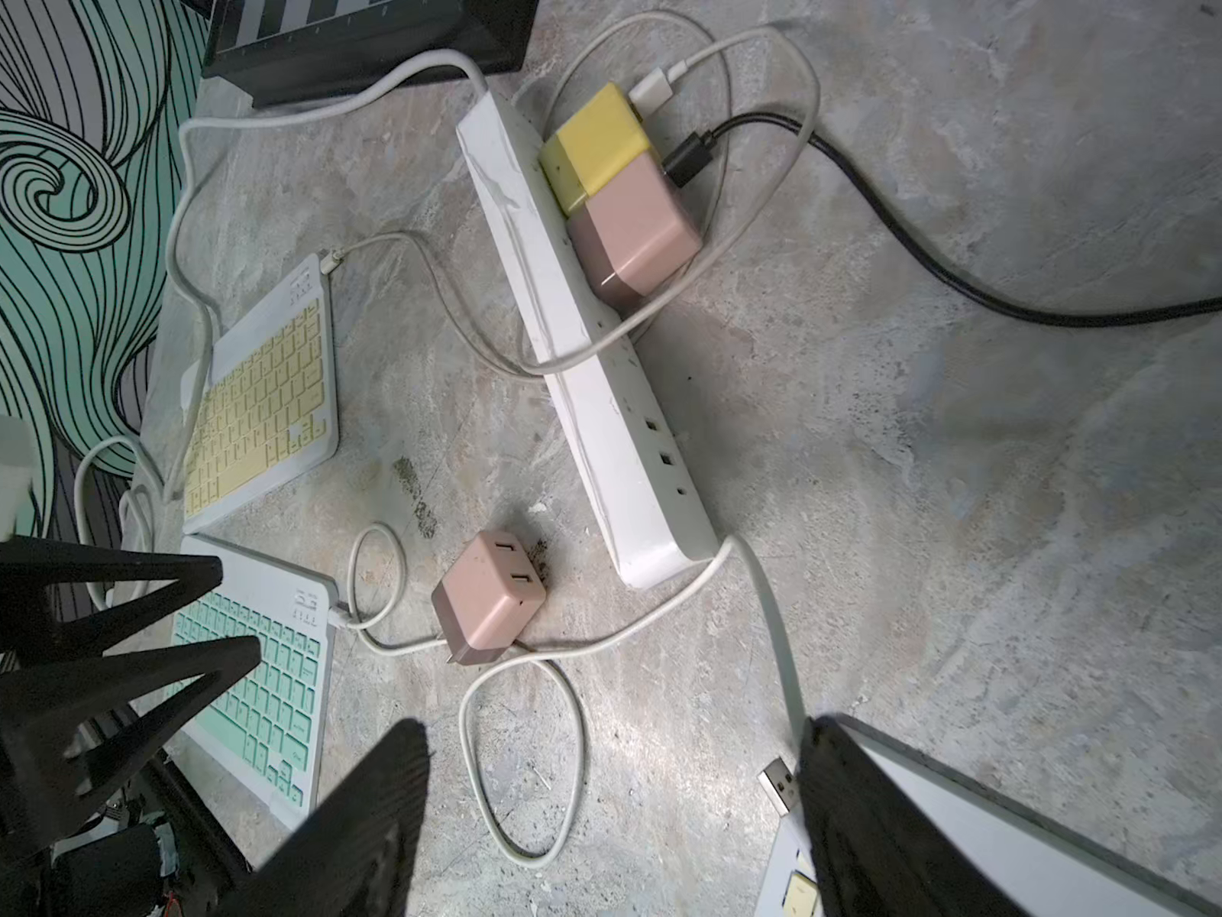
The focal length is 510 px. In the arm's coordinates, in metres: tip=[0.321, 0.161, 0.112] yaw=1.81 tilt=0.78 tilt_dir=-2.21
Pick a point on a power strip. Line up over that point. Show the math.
Power strip: pixel (624, 455)
Where the gripper would land: (767, 632)
Error right in the image ≈ -0.036 m
Error up in the image ≈ 0.059 m
Image right, in the arm's axes = (cos(yaw), sin(yaw)) = (cos(1.81), sin(1.81)) = (-0.237, 0.972)
Image up, in the arm's axes = (-sin(yaw), cos(yaw)) = (-0.972, -0.237)
Move = error right · image right + error up · image up = -0.036 · (-0.237, 0.972) + 0.059 · (-0.972, -0.237) = (-0.049, -0.049) m
Target = tip + move = (0.321, 0.161) + (-0.049, -0.049) = (0.272, 0.112) m
Distance to move = √((-0.049)² + (-0.049)²) = 0.069 m
Lined up before moving (within 0.02 m)? 0.069 ≥ 0.02, so no
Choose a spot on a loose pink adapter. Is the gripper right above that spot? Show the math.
Loose pink adapter: pixel (487, 594)
Where the gripper would land: (767, 632)
Error right in the image ≈ -0.117 m
Error up in the image ≈ 0.006 m
Image right, in the arm's axes = (cos(yaw), sin(yaw)) = (cos(1.81), sin(1.81)) = (-0.237, 0.972)
Image up, in the arm's axes = (-sin(yaw), cos(yaw)) = (-0.972, -0.237)
Move = error right · image right + error up · image up = -0.117 · (-0.237, 0.972) + 0.006 · (-0.972, -0.237) = (0.022, -0.115) m
Target = tip + move = (0.321, 0.161) + (0.022, -0.115) = (0.343, 0.046) m
Distance to move = √(0.022² + (-0.115)²) = 0.117 m
Lined up (within 0.02 m)? 0.117 ≥ 0.02, so no
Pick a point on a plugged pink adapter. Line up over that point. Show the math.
Plugged pink adapter: pixel (638, 230)
Where the gripper would land: (767, 632)
Error right in the image ≈ -0.040 m
Error up in the image ≈ 0.145 m
Image right, in the arm's axes = (cos(yaw), sin(yaw)) = (cos(1.81), sin(1.81)) = (-0.237, 0.972)
Image up, in the arm's axes = (-sin(yaw), cos(yaw)) = (-0.972, -0.237)
Move = error right · image right + error up · image up = -0.040 · (-0.237, 0.972) + 0.145 · (-0.972, -0.237) = (-0.131, -0.073) m
Target = tip + move = (0.321, 0.161) + (-0.131, -0.073) = (0.190, 0.088) m
Distance to move = √((-0.131)² + (-0.073)²) = 0.150 m
Lined up before moving (within 0.02 m)? 0.150 ≥ 0.02, so no
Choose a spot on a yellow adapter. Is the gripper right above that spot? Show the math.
Yellow adapter: pixel (594, 147)
Where the gripper would land: (767, 632)
Error right in the image ≈ -0.062 m
Error up in the image ≈ 0.186 m
Image right, in the arm's axes = (cos(yaw), sin(yaw)) = (cos(1.81), sin(1.81)) = (-0.237, 0.972)
Image up, in the arm's axes = (-sin(yaw), cos(yaw)) = (-0.972, -0.237)
Move = error right · image right + error up · image up = -0.062 · (-0.237, 0.972) + 0.186 · (-0.972, -0.237) = (-0.166, -0.104) m
Target = tip + move = (0.321, 0.161) + (-0.166, -0.104) = (0.155, 0.057) m
Distance to move = √((-0.166)² + (-0.104)²) = 0.196 m
Lined up (within 0.02 m)? 0.196 ≥ 0.02, so no
